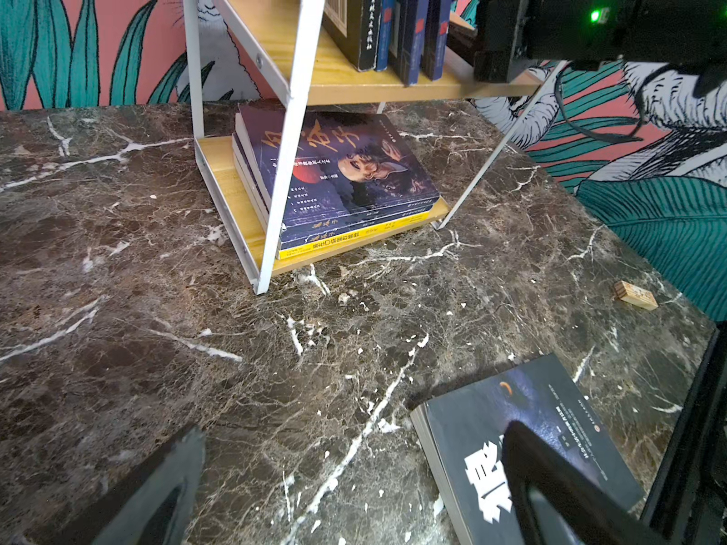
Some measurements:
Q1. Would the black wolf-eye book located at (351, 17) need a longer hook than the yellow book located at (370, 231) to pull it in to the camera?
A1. No.

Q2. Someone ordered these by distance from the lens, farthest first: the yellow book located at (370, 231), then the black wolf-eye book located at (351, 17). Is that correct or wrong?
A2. Correct.

